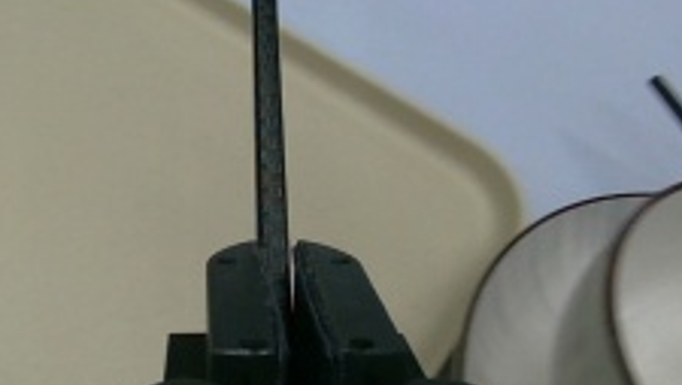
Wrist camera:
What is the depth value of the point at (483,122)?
~29.0 cm
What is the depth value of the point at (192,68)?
~26.7 cm
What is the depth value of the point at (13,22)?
~26.2 cm
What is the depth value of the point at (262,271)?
~9.3 cm
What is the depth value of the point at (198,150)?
~24.1 cm
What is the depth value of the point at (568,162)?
~28.6 cm
